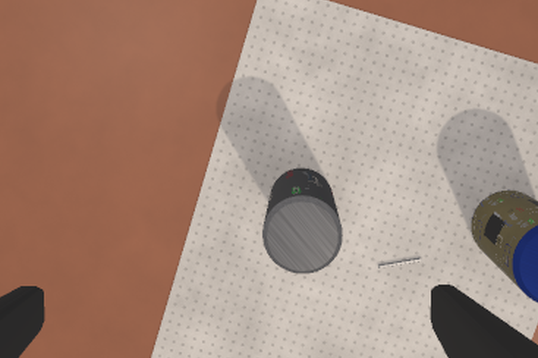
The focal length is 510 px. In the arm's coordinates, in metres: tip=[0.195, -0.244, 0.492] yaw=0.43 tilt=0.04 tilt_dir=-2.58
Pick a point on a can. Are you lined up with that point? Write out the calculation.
Can: at (302, 222)
Where the gripper would land: (284, 116)
Error right in the image ≈ 0.016 m
Error up in the image ≈ -0.075 m
Image right, in the arm's axes = (cos(yaw), sin(yaw)) = (cos(0.43), sin(0.43)) = (0.909, 0.417)
Image up, in the arm's axes = (-sin(yaw), cos(yaw)) = (-0.417, 0.909)
Move = error right · image right + error up · image up = 0.016 · (0.909, 0.417) + (-0.075) · (-0.417, 0.909) = (0.046, -0.062) m
Target = tip + move = (0.195, -0.244) + (0.046, -0.062) = (0.241, -0.306) m
Distance to move = √(0.046² + (-0.062)²) = 0.077 m
Lined up (within 0.02 m)? 0.077 ≥ 0.02, so no
